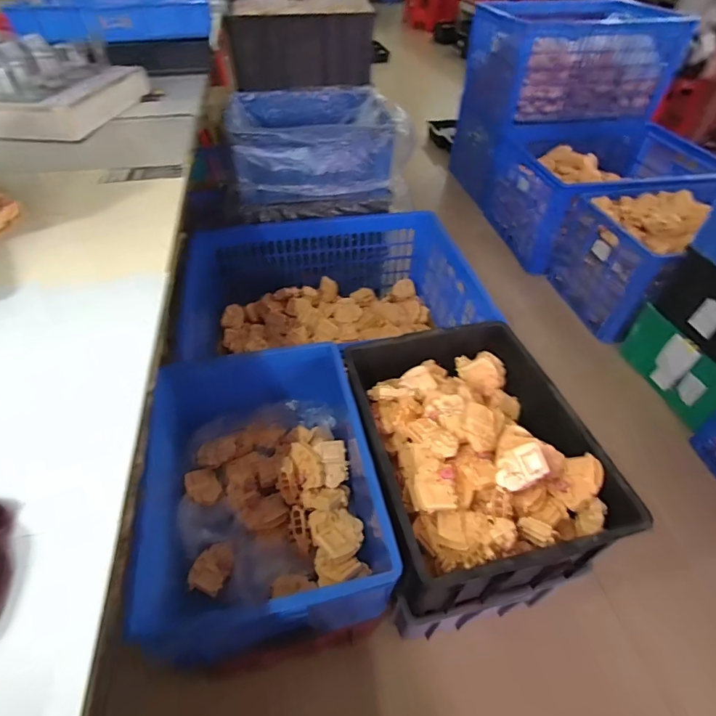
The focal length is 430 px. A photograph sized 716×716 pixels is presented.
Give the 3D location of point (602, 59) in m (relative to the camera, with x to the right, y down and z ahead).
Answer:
(1.117, -1.368, 2.013)

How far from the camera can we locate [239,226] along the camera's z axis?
1402mm

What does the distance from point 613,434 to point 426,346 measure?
0.801 m

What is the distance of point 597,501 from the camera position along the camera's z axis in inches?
30.65

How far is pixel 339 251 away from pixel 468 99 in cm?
148.7

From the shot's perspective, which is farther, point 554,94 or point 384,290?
point 554,94

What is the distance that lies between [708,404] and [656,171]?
1437mm

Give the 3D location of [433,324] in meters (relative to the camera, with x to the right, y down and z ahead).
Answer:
(0.267, -0.117, 1.531)

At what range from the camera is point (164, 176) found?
854mm

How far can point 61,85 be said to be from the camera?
1016 mm

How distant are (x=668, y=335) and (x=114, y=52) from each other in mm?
1851

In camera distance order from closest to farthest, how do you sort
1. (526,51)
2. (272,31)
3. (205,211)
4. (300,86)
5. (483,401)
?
(483,401) < (205,211) < (272,31) < (300,86) < (526,51)

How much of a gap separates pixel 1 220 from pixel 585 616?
143.4cm

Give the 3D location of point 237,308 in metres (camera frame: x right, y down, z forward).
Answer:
(-0.408, -0.168, 1.445)

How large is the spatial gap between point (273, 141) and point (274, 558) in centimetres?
109.1

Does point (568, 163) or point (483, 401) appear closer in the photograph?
point (483, 401)

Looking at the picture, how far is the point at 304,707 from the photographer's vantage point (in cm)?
95.2

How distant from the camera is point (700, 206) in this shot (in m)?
1.636

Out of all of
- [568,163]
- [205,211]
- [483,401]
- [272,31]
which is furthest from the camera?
[568,163]

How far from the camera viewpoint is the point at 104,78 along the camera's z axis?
3.416 ft

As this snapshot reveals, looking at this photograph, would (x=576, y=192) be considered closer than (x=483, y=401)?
No

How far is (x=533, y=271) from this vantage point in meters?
2.038

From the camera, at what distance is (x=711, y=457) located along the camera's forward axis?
132.8cm
